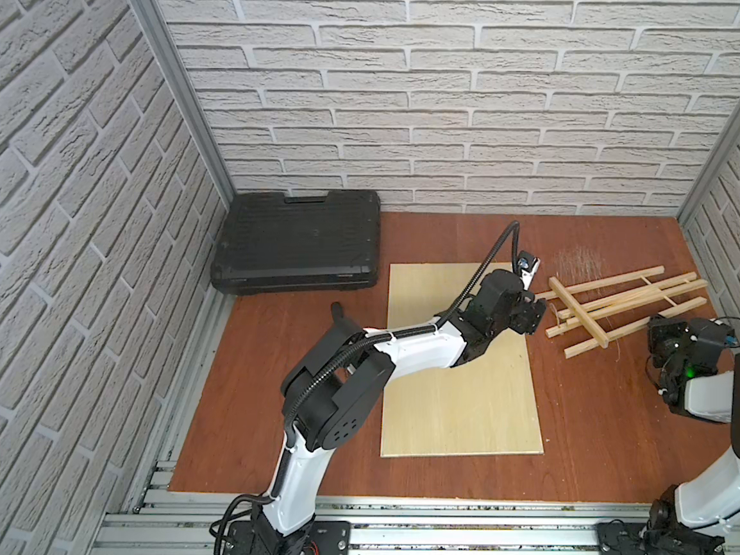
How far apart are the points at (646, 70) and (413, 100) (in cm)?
48.9
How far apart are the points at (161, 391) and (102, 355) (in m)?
0.208
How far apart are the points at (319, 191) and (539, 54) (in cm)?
62.7
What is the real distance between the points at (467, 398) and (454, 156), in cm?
57.0
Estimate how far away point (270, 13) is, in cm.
86.7
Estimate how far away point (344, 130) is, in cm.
107.6
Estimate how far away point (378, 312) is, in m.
1.035
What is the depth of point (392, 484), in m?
0.821
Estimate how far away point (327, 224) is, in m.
1.148
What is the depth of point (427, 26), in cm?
89.0
